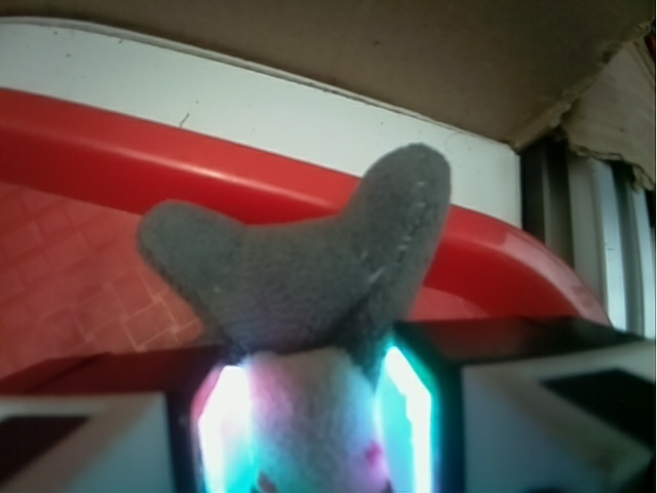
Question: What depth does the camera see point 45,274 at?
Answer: approximately 7.5 centimeters

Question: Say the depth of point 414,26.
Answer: approximately 8.6 centimeters

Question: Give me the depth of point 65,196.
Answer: approximately 8.0 centimeters

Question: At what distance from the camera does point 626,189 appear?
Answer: approximately 10.3 centimeters

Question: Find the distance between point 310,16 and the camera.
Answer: approximately 8.7 centimeters

